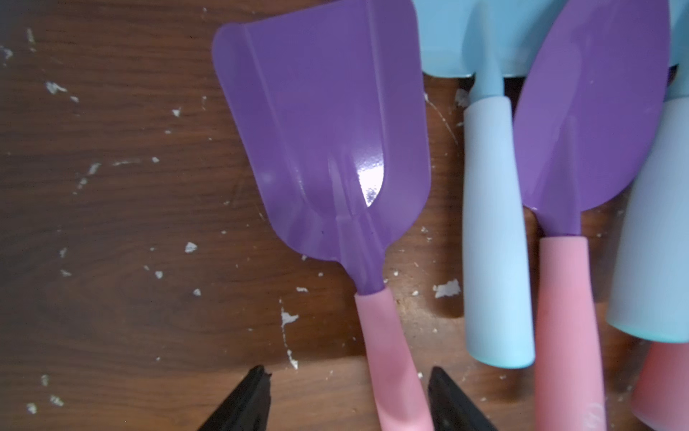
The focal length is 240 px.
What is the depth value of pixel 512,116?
Along the camera's viewing axis, pixel 512,116 is 11.4 cm out.
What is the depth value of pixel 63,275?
Along the camera's viewing axis, pixel 63,275 is 10.5 cm out.
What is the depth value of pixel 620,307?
Along the camera's viewing axis, pixel 620,307 is 11.8 cm out.
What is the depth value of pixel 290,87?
Along the camera's viewing axis, pixel 290,87 is 10.1 cm out.
